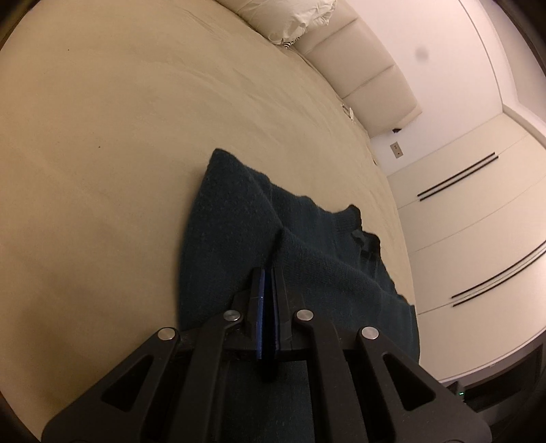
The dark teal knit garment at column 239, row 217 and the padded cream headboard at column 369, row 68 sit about one hundred eighty-two centimetres from each other.
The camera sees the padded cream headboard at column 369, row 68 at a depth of one hundred twenty-one centimetres.
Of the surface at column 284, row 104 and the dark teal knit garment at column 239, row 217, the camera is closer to the dark teal knit garment at column 239, row 217.
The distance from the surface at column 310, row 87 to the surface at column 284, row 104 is forty-three centimetres.
